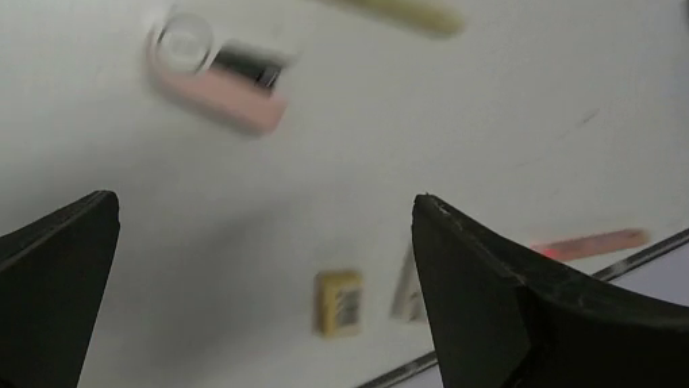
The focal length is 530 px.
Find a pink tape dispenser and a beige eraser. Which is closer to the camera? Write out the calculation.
Pink tape dispenser: pixel (227, 73), depth ~ 22.5 cm
Beige eraser: pixel (338, 288), depth ~ 27.2 cm
Compare the depths: 22.5 < 27.2
Closer: pink tape dispenser
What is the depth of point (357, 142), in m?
0.27
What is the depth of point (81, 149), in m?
0.23
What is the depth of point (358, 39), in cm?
26.3
